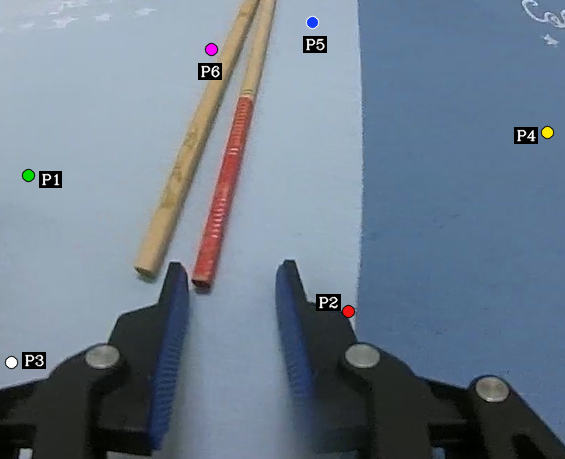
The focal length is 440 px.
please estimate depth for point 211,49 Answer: 191 mm
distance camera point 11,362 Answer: 118 mm
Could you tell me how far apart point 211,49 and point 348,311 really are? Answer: 138 mm
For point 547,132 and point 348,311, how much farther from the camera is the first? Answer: 31 mm
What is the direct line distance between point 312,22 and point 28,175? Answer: 153 mm
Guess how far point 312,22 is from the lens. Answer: 198 mm
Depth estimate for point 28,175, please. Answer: 157 mm
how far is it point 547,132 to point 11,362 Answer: 221 mm
